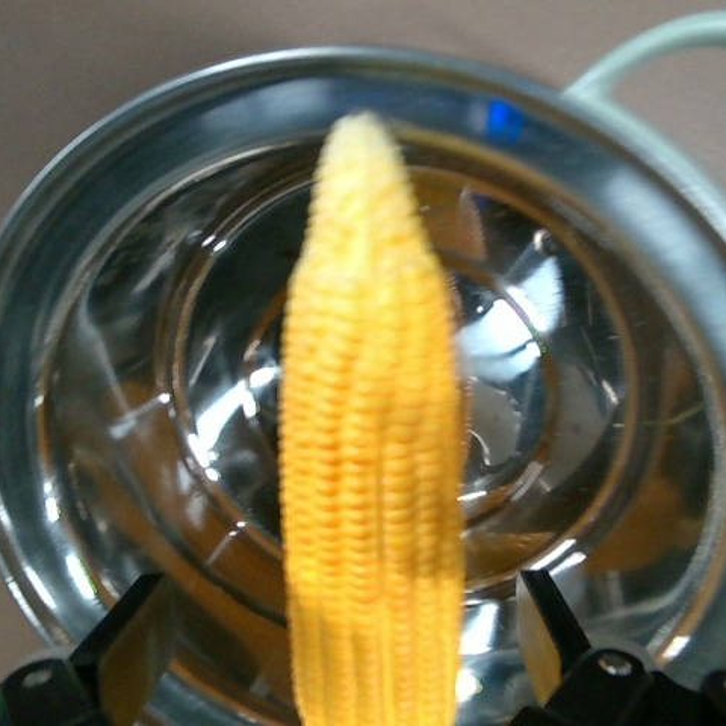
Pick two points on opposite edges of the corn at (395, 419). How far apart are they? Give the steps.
True size ≈ 4.9 cm
Endpoints: (280, 419), (462, 419)
Size in pixels = 462 − 280 = 182 px
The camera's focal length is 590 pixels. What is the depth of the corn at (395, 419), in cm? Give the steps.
Distance = focal length × true size ÷ size in pixels = 590 × 4.9 ÷ 182 = 15.9 cm
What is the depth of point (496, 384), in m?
0.23
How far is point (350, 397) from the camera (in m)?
0.15
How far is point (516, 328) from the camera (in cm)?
22.7
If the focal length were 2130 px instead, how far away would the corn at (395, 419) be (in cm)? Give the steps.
Distance = focal length × true size ÷ size in pixels = 2130 × 4.9 ÷ 182 = 57.3 cm
